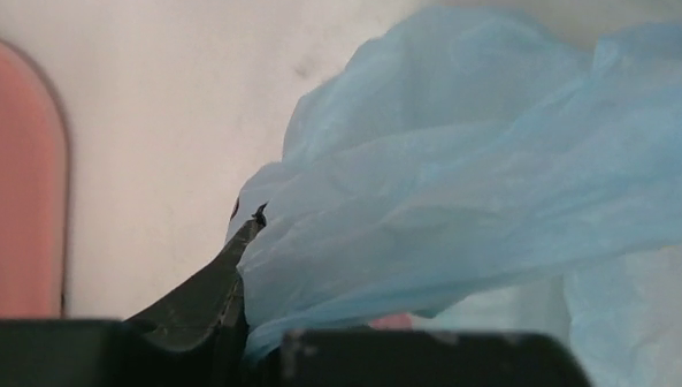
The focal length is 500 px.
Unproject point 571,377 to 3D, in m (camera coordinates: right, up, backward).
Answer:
(0.014, -0.012, -0.033)

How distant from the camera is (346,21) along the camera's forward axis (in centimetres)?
32.3

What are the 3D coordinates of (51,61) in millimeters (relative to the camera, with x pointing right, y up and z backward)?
(-222, 101, -353)

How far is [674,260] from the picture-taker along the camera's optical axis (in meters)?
0.315

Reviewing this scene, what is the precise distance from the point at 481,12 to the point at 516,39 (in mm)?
28

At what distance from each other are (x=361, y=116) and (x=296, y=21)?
8.3 centimetres

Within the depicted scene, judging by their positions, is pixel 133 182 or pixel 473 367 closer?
pixel 473 367

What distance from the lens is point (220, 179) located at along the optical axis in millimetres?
360

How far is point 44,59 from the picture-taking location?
353 mm

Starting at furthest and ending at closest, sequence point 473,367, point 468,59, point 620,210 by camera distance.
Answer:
1. point 468,59
2. point 620,210
3. point 473,367

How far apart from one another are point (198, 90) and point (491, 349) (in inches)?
13.46

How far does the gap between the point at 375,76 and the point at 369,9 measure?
0.047 metres

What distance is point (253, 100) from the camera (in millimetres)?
343

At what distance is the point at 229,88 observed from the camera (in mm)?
343

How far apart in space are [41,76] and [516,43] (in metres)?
0.338

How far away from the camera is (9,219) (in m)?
0.359

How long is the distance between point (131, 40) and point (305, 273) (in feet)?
0.999

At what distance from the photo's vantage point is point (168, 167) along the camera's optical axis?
14.28 inches

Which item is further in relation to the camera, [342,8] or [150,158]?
[150,158]

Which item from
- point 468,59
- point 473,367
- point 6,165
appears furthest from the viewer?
point 6,165

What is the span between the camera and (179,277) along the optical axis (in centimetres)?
38.3

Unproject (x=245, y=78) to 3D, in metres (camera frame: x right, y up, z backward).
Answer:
(-0.067, 0.080, -0.340)
